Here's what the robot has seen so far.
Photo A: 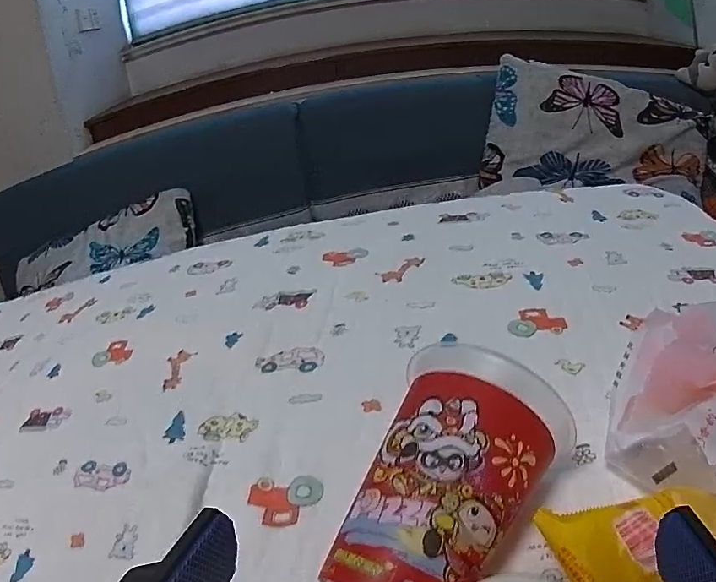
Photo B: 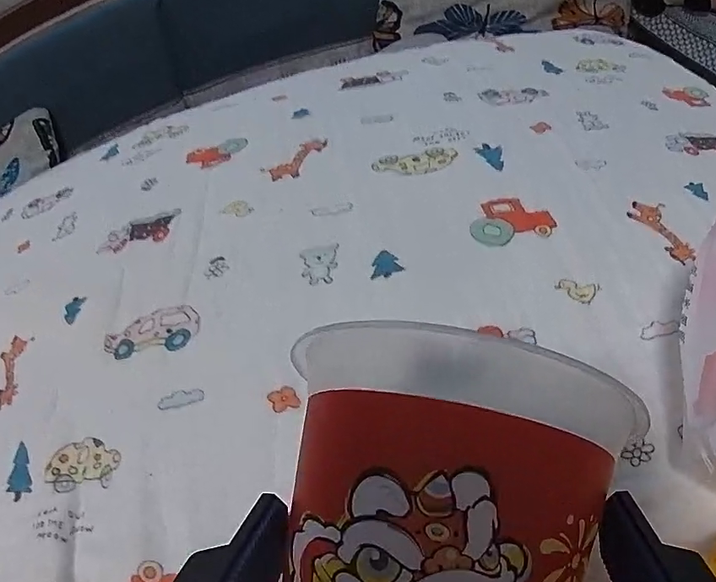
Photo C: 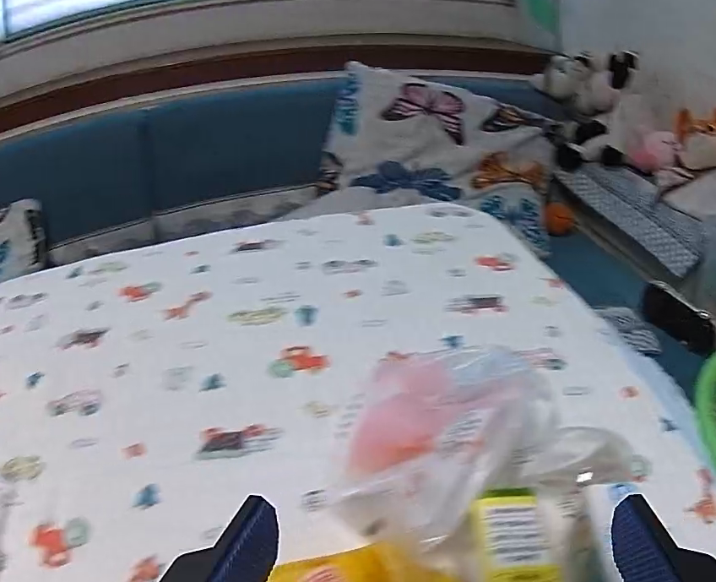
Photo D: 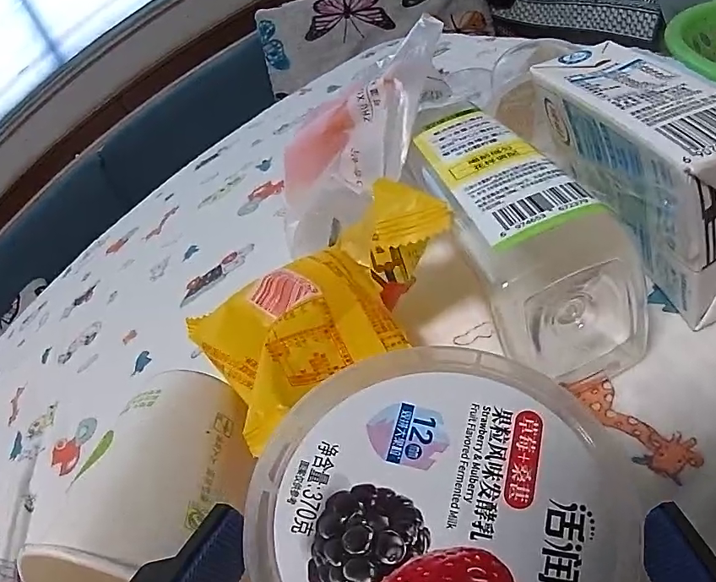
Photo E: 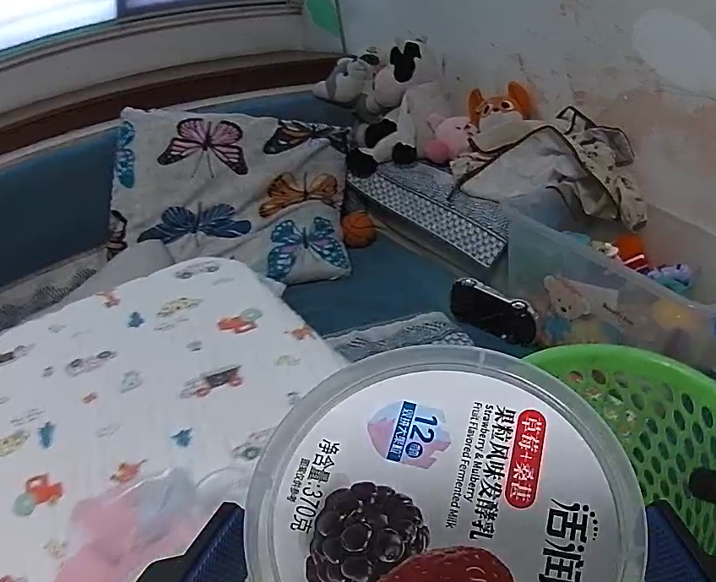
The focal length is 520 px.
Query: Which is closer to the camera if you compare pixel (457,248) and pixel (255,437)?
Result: Pixel (255,437) is nearer the lens.
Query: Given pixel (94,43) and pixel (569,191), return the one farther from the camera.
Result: Probably pixel (94,43).
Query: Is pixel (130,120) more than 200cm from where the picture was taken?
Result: no
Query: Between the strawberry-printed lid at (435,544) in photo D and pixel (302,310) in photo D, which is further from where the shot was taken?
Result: That's pixel (302,310) in photo D.
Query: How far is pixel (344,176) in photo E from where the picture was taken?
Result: 136cm, roughly.
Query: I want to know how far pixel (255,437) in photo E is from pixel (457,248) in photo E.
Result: About 81cm apart.
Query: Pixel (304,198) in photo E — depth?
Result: It's roughly 126cm from the lens.
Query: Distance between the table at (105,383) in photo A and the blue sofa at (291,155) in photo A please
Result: roughly 98cm
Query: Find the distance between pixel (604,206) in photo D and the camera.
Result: Its depth is about 13cm.
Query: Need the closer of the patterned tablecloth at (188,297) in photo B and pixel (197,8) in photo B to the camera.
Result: The patterned tablecloth at (188,297) in photo B is the nearer one.
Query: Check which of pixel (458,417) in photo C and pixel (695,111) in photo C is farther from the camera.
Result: That would be pixel (695,111) in photo C.
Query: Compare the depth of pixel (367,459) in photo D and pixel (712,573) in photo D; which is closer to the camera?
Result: That's pixel (712,573) in photo D.
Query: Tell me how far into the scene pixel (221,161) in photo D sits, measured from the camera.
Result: It's 53cm away.
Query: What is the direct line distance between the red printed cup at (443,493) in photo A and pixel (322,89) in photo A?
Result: The distance is about 134cm.
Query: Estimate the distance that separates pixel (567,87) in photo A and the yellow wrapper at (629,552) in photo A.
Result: I'd say 120cm.
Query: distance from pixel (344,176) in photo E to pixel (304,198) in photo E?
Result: It's about 16cm.
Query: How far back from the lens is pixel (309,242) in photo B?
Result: It's 27cm away.
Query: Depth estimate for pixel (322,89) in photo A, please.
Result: Somewhere near 136cm.
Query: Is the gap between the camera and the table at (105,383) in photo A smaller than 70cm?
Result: yes
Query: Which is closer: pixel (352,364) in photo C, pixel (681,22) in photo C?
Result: Going with pixel (352,364) in photo C.
